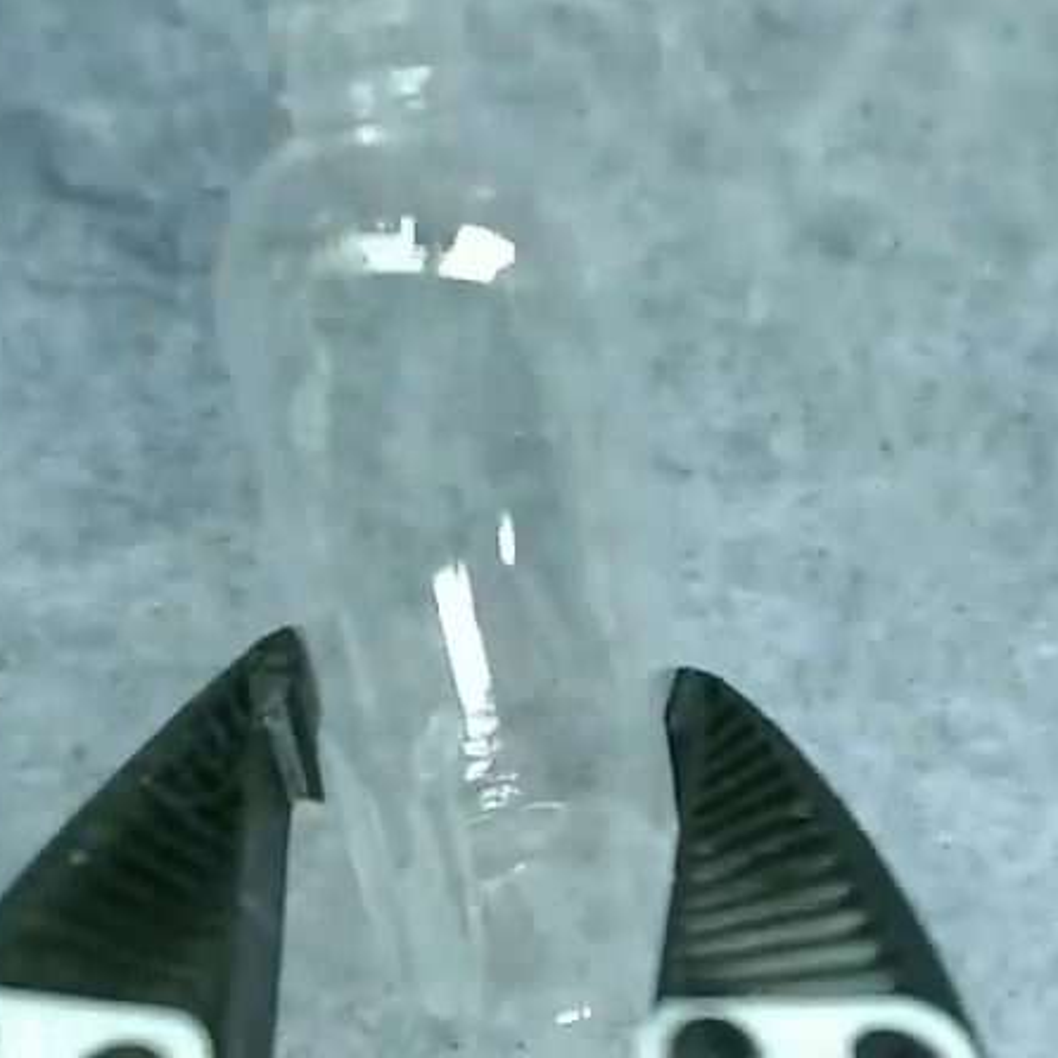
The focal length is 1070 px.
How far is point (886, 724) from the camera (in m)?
0.148
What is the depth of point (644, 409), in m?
0.133
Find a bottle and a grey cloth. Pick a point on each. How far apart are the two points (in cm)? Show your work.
Bottle: at (397, 311), depth ≈ 12.8 cm
Grey cloth: at (871, 174), depth ≈ 12.4 cm
Difference across the image ≈ 5.7 cm
Depth difference = 12.8 − 12.4 = 0.4 cm
Distance = √(difference across the image² + depth difference²) = √(5.7² + 0.4²) = 5.7 cm
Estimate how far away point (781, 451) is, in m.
0.135
